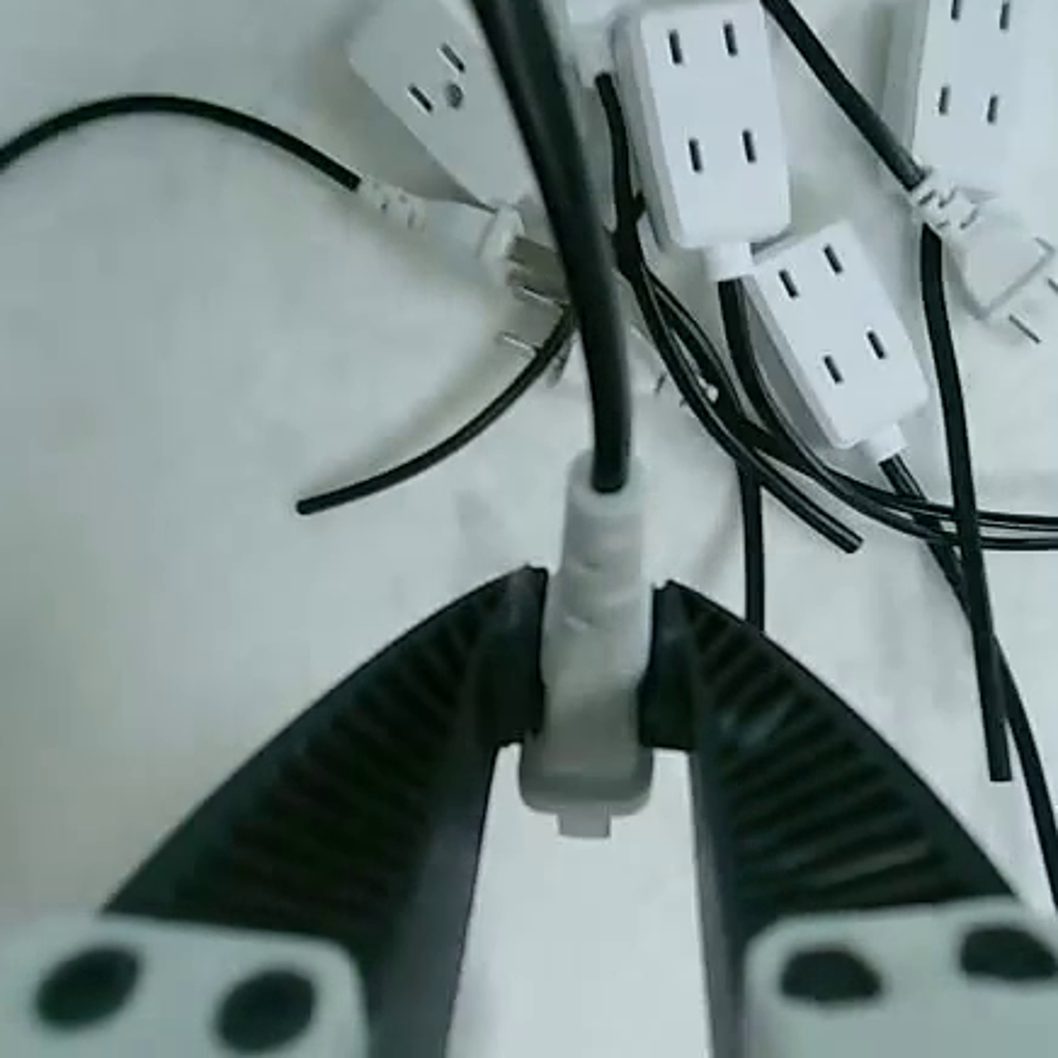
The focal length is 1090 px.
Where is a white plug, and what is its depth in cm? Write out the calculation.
Position in the image: (695, 64)
Endpoints: (684, 5), (729, 275)
Size in the image = √((729 − 684)² + (275 − 5)²) = 274 px
Physical size ≈ 6.0 cm
Distance = focal length × physical size / size in the image = 1090 × 6.0 / 274 = 23.9 cm
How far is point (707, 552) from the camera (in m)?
0.263
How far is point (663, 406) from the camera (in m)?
0.262
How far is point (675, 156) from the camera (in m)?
0.241
